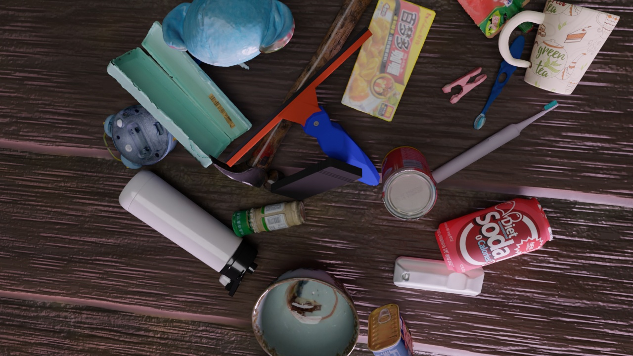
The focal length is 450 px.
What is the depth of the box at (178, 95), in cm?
62.2
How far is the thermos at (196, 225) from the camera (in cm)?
71.3
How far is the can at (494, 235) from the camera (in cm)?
63.9
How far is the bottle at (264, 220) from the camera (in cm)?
69.5
